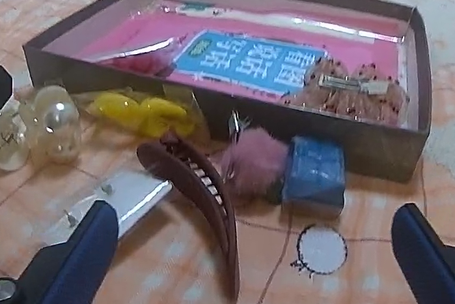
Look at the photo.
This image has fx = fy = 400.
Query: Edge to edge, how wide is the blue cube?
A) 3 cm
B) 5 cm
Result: A
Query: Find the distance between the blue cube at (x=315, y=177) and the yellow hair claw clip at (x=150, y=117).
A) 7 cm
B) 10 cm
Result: B
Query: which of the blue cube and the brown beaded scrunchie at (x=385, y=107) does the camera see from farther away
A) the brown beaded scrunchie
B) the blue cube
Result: A
